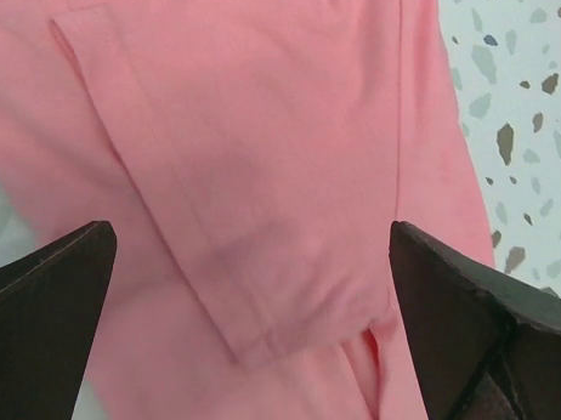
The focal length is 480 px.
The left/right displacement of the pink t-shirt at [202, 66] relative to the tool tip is 1.0 inches to the left.
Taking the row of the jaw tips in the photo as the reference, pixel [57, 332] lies below it.
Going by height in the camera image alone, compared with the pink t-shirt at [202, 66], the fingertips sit lower.
